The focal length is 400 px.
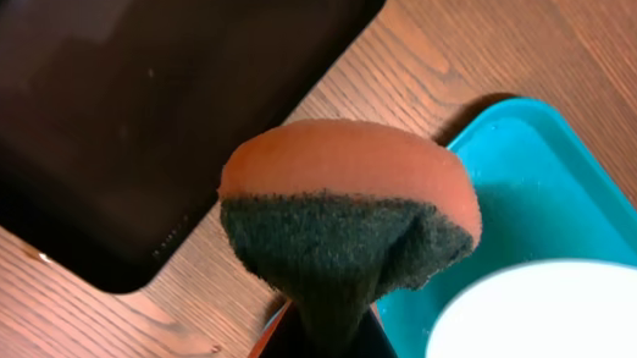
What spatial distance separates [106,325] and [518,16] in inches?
15.14

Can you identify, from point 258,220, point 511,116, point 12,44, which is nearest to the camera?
point 258,220

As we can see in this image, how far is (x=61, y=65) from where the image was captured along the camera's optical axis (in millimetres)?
256

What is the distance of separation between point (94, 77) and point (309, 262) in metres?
0.255

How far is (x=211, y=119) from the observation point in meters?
0.274

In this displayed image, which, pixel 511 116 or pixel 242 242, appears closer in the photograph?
pixel 242 242

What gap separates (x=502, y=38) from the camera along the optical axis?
290 millimetres

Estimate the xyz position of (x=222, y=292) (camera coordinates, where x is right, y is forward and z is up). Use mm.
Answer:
(-73, 306, -87)

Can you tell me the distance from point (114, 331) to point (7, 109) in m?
0.173

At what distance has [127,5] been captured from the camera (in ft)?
0.830

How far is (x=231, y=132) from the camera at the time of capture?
0.277 m

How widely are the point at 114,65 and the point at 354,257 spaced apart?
0.255 metres

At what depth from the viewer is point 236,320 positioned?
312 millimetres

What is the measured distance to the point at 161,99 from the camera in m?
0.267

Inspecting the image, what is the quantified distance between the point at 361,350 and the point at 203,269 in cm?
25.4

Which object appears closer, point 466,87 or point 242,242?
point 242,242

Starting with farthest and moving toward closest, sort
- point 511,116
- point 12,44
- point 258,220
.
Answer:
point 511,116 > point 12,44 > point 258,220

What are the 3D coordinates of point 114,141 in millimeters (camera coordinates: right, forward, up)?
(-138, 270, 26)

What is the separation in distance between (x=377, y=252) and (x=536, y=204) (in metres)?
0.305

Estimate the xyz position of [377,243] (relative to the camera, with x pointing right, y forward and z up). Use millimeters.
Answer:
(10, 65, -11)

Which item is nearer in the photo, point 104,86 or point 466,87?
point 104,86

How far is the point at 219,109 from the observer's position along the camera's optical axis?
27.3cm

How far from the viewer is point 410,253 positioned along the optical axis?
69 mm
